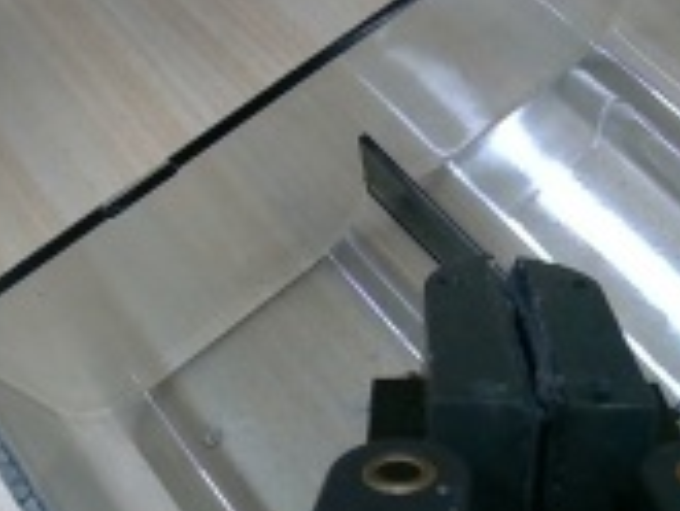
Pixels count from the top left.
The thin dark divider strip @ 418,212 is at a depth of 14 cm.
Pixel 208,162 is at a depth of 12 cm.
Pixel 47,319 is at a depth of 12 cm.
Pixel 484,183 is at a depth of 16 cm.
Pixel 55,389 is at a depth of 14 cm.
